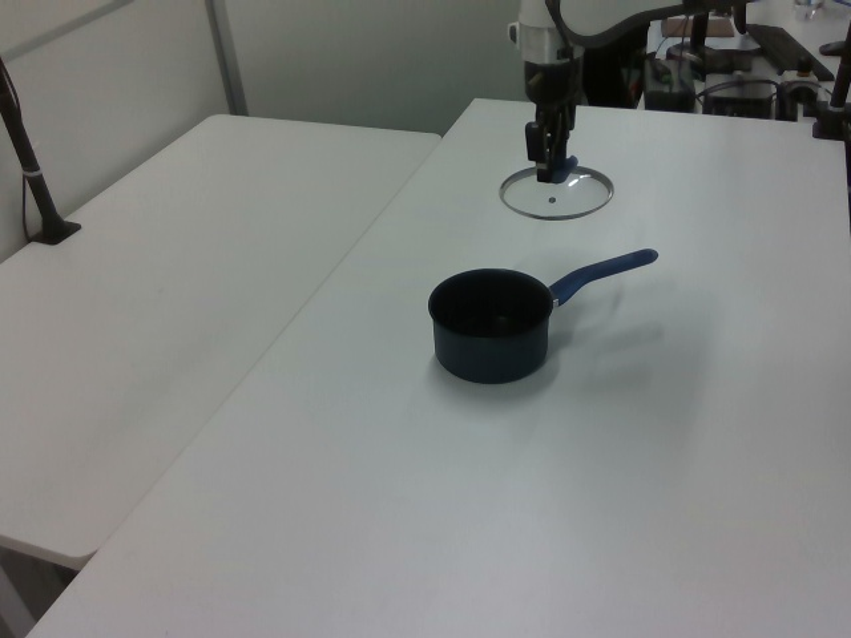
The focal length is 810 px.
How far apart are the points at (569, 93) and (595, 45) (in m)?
0.151
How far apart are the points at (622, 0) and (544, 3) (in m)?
0.150
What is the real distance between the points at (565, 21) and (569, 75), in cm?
15.6
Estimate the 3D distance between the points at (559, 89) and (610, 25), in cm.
17.8
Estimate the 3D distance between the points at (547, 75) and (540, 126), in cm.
6.8
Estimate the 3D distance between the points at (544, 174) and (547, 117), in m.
0.088
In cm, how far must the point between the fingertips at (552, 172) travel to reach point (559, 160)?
2.8
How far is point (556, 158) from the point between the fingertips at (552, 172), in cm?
2.9
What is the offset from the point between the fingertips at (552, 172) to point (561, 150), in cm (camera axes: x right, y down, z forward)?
1.4, -3.2, 0.3
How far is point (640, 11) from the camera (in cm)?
90.5
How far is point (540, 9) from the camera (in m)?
1.034
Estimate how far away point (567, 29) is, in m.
0.947
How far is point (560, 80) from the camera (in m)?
1.089
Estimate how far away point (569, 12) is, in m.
0.927
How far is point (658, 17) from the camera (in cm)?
90.5
